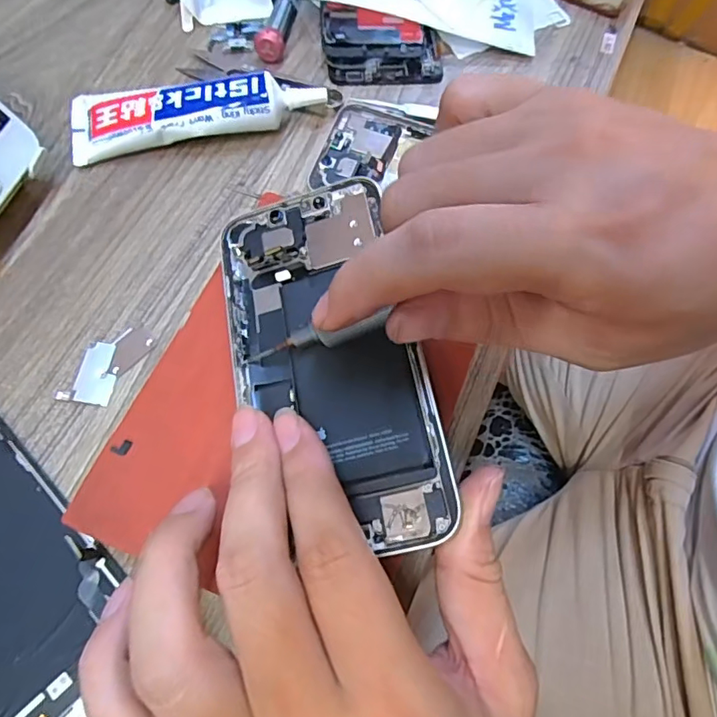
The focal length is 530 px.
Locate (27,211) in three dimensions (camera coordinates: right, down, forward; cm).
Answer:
(-17.4, -7.7, 28.1)

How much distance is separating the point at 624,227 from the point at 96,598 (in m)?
0.225

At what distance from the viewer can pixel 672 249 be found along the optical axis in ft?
0.449

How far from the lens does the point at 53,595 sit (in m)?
0.211

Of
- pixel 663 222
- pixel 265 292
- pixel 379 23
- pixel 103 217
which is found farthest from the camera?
pixel 379 23

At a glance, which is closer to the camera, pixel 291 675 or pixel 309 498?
pixel 291 675

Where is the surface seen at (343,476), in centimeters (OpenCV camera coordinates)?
(-0.5, 4.0, 18.1)

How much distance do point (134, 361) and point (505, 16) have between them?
12.56 inches

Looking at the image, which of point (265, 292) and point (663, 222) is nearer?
point (663, 222)

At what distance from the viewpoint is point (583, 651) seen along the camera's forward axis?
340 mm

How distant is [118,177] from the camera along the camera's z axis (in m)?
0.294

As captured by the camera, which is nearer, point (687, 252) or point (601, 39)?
point (687, 252)

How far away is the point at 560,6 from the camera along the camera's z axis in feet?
1.210

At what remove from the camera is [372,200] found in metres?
0.217

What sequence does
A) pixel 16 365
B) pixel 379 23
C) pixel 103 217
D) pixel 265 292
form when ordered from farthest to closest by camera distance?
pixel 379 23 → pixel 103 217 → pixel 16 365 → pixel 265 292

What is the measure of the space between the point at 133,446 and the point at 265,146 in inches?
7.63

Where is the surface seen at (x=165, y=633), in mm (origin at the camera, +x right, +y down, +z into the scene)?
(-48, 68, 131)

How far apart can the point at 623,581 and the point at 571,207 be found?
1.062ft

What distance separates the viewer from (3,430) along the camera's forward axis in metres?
0.229

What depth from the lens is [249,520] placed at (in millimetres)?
155

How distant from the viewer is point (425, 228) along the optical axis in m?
0.139

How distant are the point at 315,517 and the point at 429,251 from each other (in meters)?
0.084

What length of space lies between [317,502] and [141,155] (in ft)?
0.770
